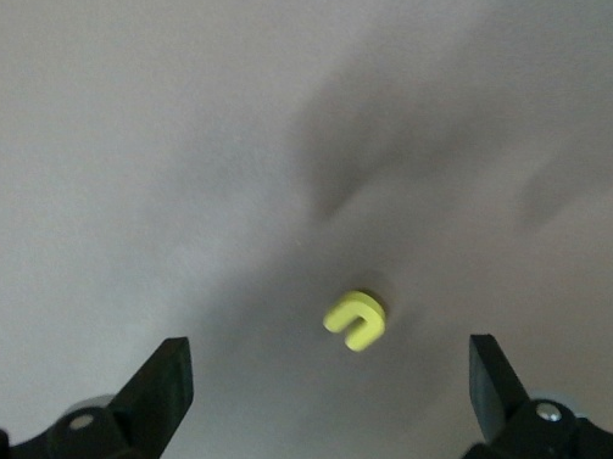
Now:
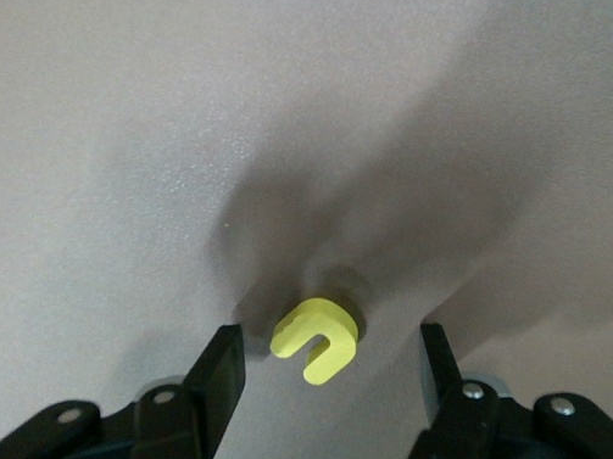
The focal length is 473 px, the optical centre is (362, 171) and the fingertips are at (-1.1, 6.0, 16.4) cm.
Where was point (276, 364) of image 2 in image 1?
[325, 336]
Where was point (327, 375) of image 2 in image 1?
[363, 345]
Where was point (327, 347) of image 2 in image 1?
[363, 325]
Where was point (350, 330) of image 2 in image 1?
[380, 315]
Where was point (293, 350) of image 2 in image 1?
[338, 326]
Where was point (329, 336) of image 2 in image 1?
[365, 317]
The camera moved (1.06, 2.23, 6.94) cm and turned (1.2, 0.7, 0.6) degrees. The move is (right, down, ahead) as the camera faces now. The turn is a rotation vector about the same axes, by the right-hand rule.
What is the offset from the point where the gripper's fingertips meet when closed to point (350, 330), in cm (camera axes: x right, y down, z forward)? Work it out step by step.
Match in image 1: (380, 315)
Lens distortion: small
With the camera's turn undone = (380, 315) rotated by (-1.2, -0.7, -0.6) degrees = (376, 326)
Parallax in x = 376 - 350 = 26 px
Pixels from centre = 376 - 362 = 14 px
Depth = (focal length * move right - pixels from centre * move ahead) / parallax = (473 * 1.06 - 14 * 6.94) / 26 = (501.38 - 97.16) / 26 = 404.22 / 26 = 15.5 cm
Right of the camera = (x - centre x) * depth / focal length = (350 - 362) * 15.5 / 473 = -0.4 cm
Down from the camera = (y - centre y) * depth / focal length = (330 - 171) * 15.5 / 473 = 5.2 cm
From the fingertips = (right, down, depth) - fingertips = (-0.4, 5.2, 15.5) - (-1.1, 6.0, 16.4) = (0.7, -0.8, -0.9) cm
Between the fingers? yes
